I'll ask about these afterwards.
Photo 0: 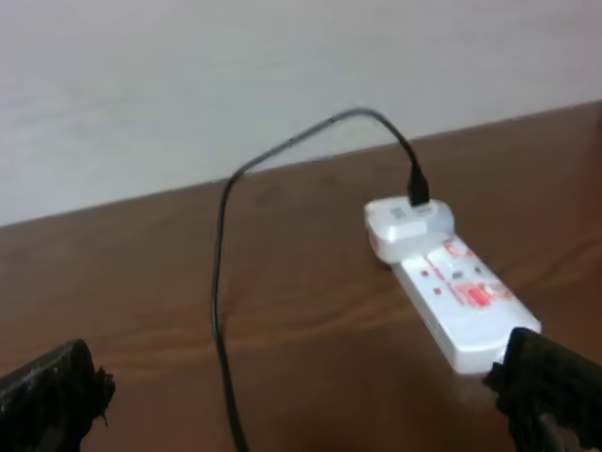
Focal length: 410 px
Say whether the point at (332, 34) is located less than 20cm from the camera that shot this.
nope
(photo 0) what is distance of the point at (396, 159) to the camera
57.7cm
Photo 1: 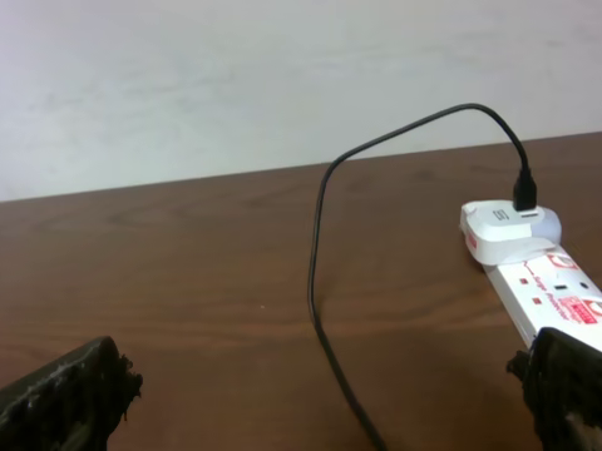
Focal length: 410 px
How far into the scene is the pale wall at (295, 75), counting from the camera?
55.1cm
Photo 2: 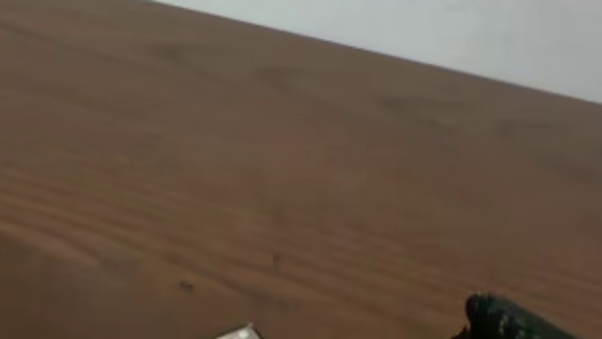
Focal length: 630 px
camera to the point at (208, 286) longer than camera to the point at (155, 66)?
nope
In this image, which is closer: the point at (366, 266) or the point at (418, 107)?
the point at (366, 266)
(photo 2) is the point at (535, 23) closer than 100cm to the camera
yep
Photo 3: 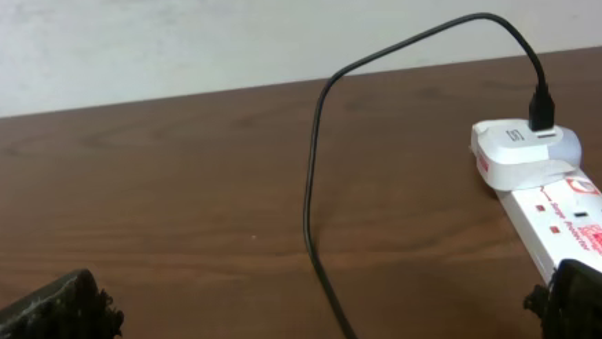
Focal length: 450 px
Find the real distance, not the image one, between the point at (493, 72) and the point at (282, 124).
26.7cm
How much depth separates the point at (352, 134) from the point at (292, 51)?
11.7cm
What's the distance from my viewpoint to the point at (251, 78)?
61.6cm
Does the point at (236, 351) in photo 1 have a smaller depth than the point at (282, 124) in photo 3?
yep
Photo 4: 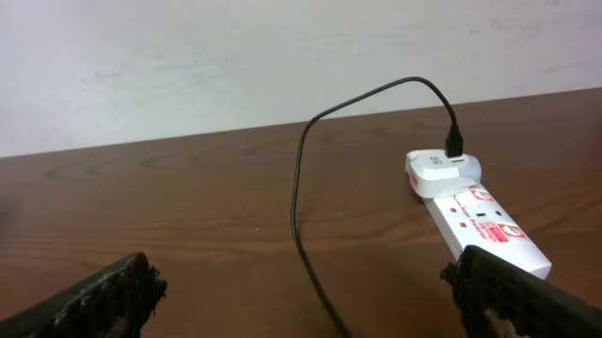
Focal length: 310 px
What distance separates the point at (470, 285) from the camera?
8.7cm
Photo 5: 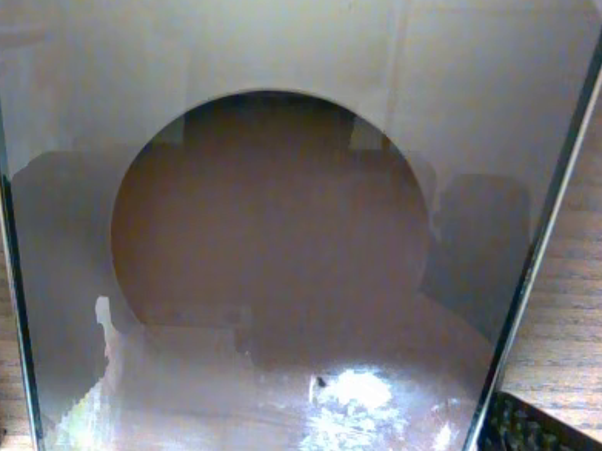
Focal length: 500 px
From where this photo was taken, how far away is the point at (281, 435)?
9.1cm
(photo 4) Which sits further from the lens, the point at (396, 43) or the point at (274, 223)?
the point at (396, 43)
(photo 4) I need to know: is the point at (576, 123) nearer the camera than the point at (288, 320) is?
nope
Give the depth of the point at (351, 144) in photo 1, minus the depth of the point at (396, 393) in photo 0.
32.1cm
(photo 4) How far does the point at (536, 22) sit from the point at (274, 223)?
53.7cm
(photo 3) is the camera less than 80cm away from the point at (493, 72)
yep
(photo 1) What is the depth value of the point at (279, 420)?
26.9cm
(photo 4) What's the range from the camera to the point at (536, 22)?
49.9cm
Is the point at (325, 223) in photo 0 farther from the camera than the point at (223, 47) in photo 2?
nope
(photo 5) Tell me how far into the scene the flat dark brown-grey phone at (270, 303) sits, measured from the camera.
8.1cm
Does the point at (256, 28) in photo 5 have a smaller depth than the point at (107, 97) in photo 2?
yep
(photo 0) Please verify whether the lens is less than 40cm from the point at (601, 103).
nope
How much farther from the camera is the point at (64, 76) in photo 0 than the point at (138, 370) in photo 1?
18.4cm
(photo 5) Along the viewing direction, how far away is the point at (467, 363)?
9.0cm
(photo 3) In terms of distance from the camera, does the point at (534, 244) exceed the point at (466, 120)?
nope
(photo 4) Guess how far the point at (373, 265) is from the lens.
29.4cm
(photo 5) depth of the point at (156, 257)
7.6cm
